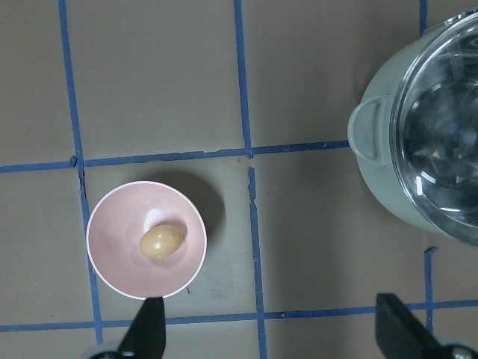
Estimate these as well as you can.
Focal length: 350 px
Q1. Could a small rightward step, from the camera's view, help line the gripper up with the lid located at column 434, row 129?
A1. yes

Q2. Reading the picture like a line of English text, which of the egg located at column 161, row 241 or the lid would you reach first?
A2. the egg

